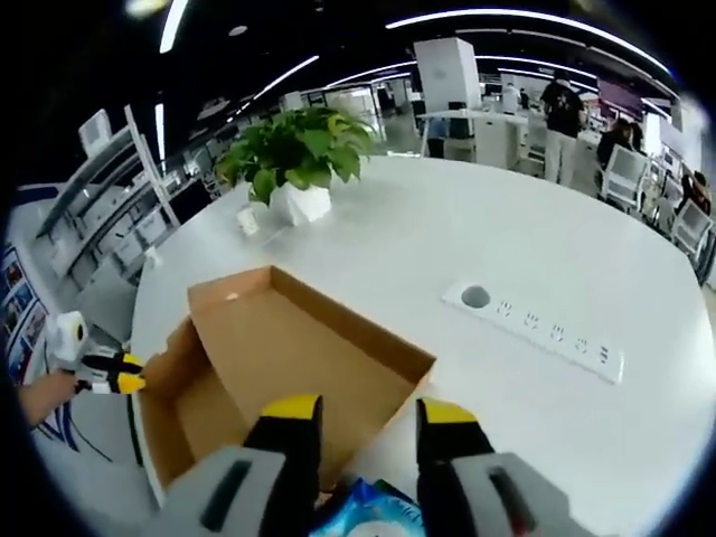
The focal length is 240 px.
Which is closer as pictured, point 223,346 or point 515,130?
point 223,346

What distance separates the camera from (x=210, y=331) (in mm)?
244

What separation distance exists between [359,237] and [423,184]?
0.982 ft

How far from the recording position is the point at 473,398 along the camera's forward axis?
21.1 centimetres

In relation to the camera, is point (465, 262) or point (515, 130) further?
point (515, 130)

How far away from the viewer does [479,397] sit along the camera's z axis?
21.0 centimetres

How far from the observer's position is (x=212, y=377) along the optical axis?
29.0 cm

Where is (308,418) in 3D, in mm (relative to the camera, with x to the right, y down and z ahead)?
(-24, 52, 81)

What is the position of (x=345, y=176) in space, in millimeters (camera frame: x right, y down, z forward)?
(-55, -265, 510)

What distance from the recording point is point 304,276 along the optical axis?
414 mm

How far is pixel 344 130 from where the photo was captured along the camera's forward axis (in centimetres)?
41.2

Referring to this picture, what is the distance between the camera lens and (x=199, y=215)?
1.11 meters

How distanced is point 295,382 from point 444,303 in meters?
0.21

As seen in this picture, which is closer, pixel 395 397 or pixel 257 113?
pixel 395 397

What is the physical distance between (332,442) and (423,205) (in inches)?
19.89

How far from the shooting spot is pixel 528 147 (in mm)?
1883

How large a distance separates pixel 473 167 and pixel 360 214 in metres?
0.46

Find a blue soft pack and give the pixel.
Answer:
(368, 508)
